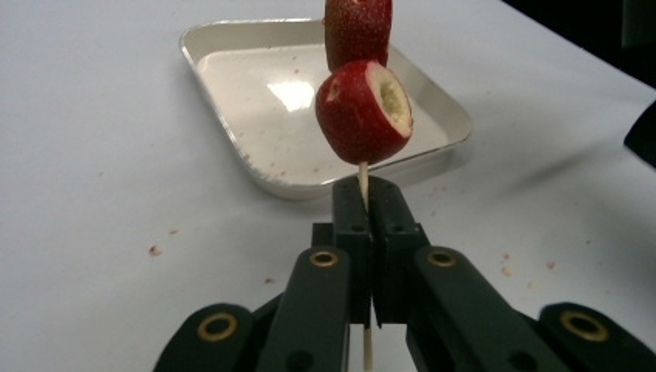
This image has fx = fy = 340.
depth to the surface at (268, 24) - 0.24 m
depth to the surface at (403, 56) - 0.25 m
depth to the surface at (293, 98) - 0.21 m
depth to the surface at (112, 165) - 0.15 m
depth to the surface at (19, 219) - 0.13 m
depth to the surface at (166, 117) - 0.18 m
